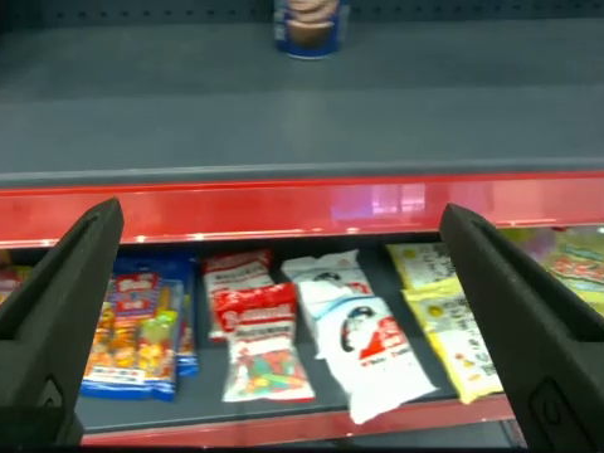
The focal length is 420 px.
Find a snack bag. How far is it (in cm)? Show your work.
Position in the image: (439, 307)
Edges: (429, 284), (479, 397)
Apparent size = sqrt((479 - 429)**2 + (397 - 284)**2) = 124 px
Real size ~ 18.1 cm
Distance from the camera = focal length * real size / apparent size = 420 * 18.1 / 124 = 61.3 cm
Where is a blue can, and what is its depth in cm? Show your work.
Position in the image: (320, 43)
Edges: (274, 29), (344, 29)
Apparent size = 344 - 274 = 70 px
Real size ~ 6.6 cm
Distance from the camera = focal length * real size / apparent size = 420 * 6.6 / 70 = 39.6 cm
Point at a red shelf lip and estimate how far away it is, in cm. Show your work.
Position in the image: (286, 208)
Edges: (252, 182), (255, 238)
Apparent size = sqrt((255 - 252)**2 + (238 - 182)**2) = 56 px
Real size ~ 3.8 cm
Distance from the camera = focal length * real size / apparent size = 420 * 3.8 / 56 = 28.5 cm
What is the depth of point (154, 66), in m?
0.399
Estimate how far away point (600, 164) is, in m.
0.287
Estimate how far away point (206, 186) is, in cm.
26.9
